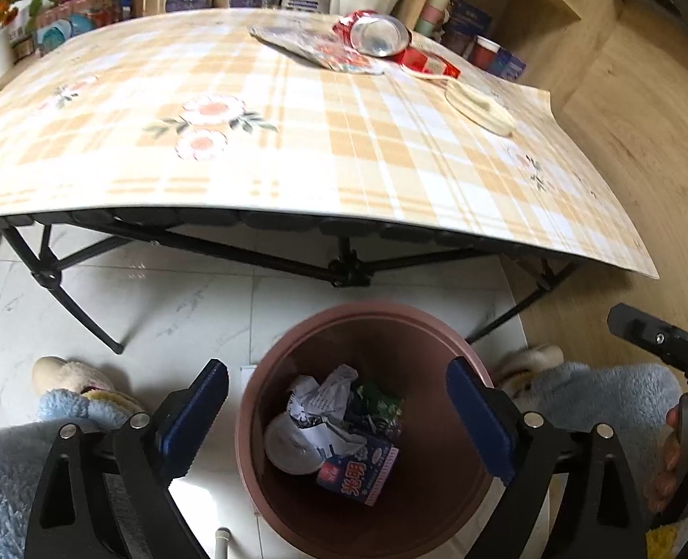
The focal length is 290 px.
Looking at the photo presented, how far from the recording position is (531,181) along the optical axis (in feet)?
0.691

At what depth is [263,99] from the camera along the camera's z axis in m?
0.154

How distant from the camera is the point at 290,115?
0.150 meters

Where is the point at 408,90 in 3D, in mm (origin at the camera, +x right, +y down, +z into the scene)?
(63, -179, 229)

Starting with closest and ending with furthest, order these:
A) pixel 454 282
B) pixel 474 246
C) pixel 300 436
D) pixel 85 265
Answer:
1. pixel 474 246
2. pixel 300 436
3. pixel 85 265
4. pixel 454 282

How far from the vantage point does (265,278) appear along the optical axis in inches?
25.32

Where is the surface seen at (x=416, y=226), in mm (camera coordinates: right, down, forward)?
(34, -25, 131)

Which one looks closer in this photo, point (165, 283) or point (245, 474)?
point (245, 474)

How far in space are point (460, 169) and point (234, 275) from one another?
560 millimetres

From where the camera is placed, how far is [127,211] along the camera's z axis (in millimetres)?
95

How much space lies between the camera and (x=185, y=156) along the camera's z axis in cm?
11.3

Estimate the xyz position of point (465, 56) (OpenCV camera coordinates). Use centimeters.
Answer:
(32.5, -58.4, 54.8)

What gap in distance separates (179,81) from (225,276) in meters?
0.509

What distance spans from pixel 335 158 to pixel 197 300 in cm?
54.3

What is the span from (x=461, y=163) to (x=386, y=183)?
0.078m

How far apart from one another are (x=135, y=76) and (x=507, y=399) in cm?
31.0

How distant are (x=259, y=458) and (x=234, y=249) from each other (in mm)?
196

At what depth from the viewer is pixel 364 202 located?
127 millimetres

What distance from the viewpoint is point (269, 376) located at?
0.228 metres

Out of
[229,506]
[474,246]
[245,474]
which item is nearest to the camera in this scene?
[474,246]

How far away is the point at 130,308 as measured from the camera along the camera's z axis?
1.674 ft

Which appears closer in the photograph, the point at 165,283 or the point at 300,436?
the point at 300,436

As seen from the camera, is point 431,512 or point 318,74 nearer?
point 318,74
